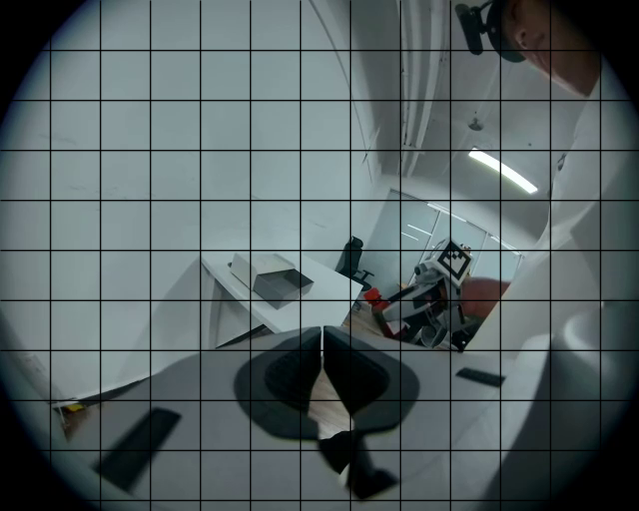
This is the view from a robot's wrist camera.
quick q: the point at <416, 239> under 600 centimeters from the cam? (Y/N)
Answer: Y.
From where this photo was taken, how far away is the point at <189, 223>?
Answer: 42.3 centimeters.
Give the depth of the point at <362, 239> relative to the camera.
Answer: 323.3 centimeters.
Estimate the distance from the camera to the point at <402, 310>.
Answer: 21.6 centimeters.
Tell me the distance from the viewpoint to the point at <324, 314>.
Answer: 51.4 centimeters.
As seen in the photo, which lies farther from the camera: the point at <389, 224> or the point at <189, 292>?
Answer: The point at <389, 224>.
